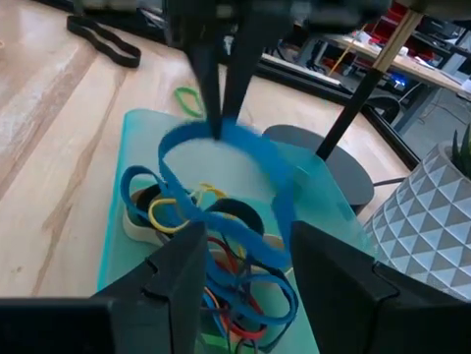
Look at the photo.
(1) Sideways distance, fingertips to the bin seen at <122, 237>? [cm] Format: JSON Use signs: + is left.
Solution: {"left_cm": 8.3}
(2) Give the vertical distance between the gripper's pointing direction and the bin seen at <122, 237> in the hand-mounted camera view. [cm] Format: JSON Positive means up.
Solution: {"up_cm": -6.9}
